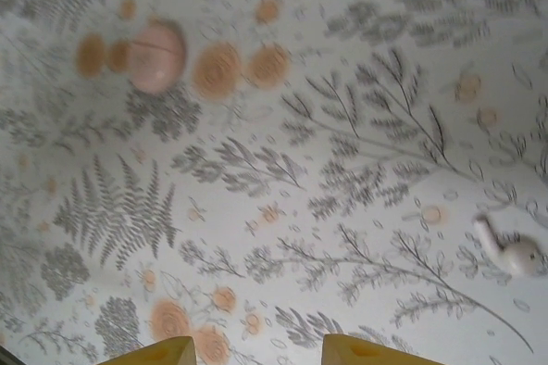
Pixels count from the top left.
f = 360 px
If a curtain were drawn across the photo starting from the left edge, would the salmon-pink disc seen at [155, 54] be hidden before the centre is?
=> Yes
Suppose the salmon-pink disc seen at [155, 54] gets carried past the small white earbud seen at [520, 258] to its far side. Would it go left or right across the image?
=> Right
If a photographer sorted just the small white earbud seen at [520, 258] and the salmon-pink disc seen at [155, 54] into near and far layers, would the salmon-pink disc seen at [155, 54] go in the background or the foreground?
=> The background
